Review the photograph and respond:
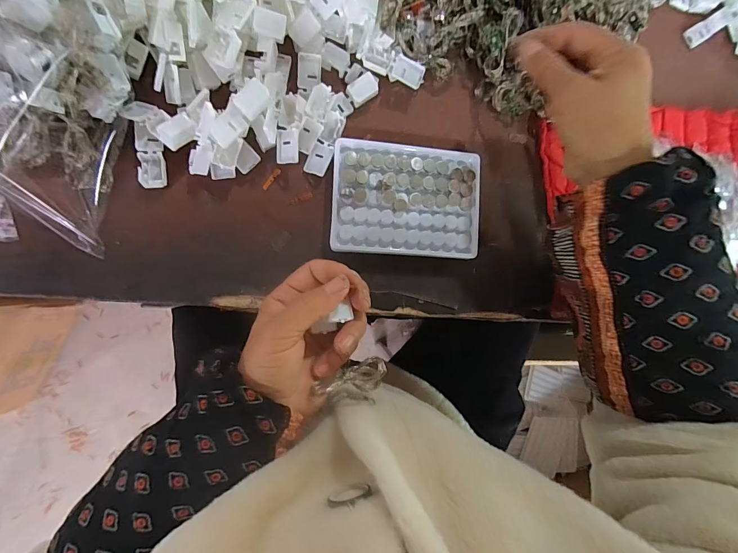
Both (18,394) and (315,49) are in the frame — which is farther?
(18,394)

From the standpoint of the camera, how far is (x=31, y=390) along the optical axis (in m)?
0.863

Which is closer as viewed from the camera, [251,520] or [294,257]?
[251,520]

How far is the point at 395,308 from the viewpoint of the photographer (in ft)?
1.070

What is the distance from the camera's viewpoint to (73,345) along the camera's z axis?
36.18 inches

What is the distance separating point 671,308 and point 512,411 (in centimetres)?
31.7

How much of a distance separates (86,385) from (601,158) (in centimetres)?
117.2

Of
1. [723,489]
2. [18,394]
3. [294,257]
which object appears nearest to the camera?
[723,489]

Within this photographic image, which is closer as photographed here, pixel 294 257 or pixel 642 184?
pixel 642 184

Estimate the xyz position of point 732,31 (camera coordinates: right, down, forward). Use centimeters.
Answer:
(39.9, -26.9, 40.0)

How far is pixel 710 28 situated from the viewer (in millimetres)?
396

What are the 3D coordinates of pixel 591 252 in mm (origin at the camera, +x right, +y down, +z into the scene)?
(156, -17, 256)

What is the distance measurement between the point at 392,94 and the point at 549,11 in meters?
0.147

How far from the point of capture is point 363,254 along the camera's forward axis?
1.039ft

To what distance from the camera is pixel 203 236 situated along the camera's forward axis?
11.89 inches

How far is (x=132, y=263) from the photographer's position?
29.1 cm

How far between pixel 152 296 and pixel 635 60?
1.276 ft

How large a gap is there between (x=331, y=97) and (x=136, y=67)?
0.506ft

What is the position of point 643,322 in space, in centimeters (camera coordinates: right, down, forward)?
(18.5, 3.1, 24.5)

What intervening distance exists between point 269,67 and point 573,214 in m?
0.261

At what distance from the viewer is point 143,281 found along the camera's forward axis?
294 millimetres

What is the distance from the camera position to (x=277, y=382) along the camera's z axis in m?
0.235

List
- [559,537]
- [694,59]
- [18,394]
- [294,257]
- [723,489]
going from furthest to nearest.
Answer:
[18,394], [694,59], [294,257], [723,489], [559,537]
